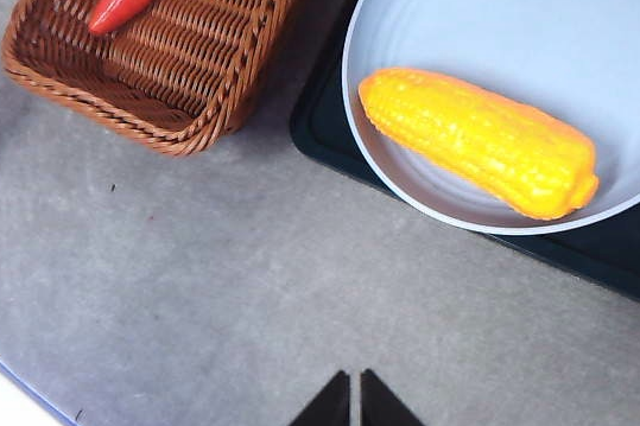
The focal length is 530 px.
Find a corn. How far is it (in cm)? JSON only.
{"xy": [479, 141], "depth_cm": 26.2}
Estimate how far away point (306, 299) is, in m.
0.322
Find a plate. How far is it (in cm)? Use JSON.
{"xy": [438, 23], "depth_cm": 32.4}
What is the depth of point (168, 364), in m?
0.346
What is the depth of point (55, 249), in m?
0.394
